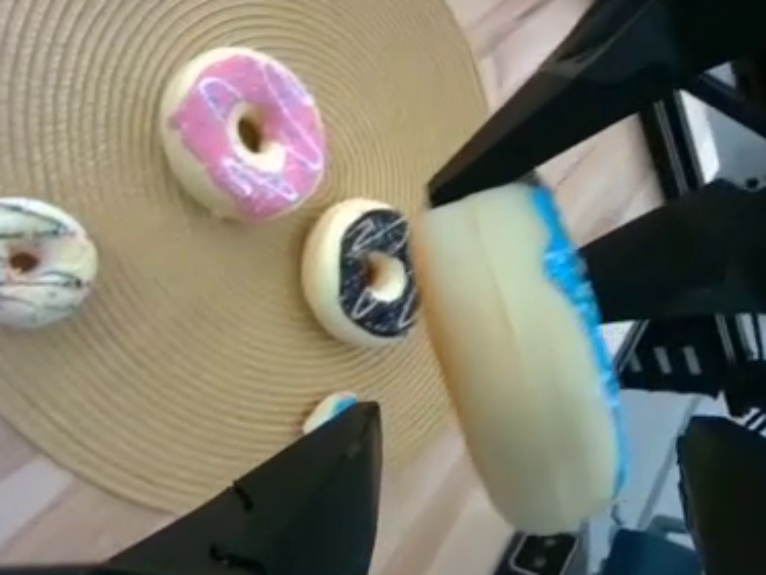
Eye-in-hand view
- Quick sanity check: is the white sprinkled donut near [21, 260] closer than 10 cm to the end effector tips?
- no
